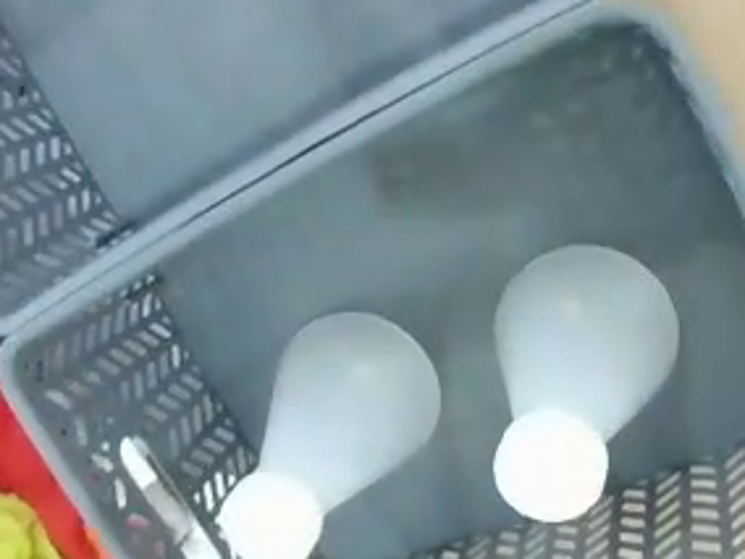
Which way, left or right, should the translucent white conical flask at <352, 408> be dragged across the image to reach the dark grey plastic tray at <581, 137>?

Right

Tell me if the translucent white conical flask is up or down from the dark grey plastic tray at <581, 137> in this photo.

Down

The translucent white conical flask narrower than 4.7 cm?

No

